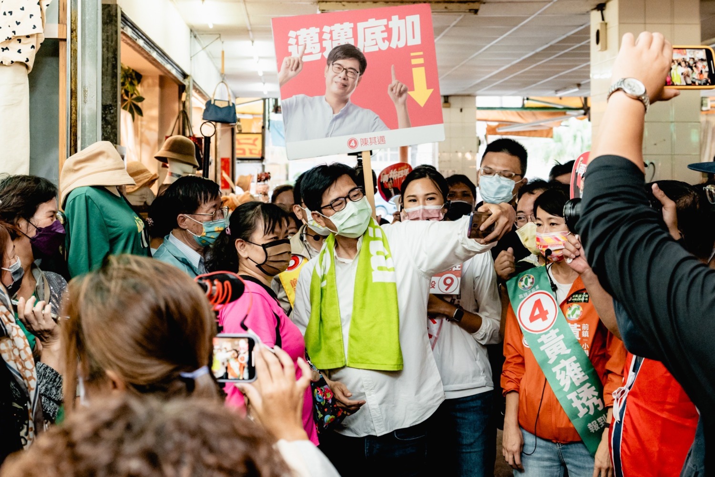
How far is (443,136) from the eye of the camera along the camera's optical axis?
2.93 metres

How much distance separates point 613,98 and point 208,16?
7.18m

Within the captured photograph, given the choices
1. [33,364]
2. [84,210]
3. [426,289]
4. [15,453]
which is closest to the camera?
[15,453]

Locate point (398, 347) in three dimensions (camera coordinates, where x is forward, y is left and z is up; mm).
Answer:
(2203, -151, -404)

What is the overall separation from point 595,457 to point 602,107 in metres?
5.60

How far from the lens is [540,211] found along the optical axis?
2.41 meters

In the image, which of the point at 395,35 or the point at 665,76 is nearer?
the point at 665,76

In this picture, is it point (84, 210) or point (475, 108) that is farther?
point (475, 108)

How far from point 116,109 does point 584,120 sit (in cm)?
1193

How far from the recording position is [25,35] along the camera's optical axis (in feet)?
10.6

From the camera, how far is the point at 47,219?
256cm

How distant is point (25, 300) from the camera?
234 centimetres

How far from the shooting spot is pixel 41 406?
5.81ft

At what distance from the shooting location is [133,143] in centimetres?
696

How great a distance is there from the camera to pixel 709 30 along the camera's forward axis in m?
8.09

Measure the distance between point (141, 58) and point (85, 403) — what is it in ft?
19.6

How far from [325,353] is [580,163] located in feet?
3.83

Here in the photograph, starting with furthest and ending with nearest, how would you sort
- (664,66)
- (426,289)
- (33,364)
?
(426,289) → (33,364) → (664,66)

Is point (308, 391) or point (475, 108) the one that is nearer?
point (308, 391)

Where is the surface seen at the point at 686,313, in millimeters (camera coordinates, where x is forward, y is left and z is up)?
(925, -512, -116)

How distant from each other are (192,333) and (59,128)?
126 inches

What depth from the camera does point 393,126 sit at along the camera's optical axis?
9.48ft

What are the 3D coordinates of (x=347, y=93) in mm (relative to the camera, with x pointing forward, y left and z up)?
(2939, 48, 718)
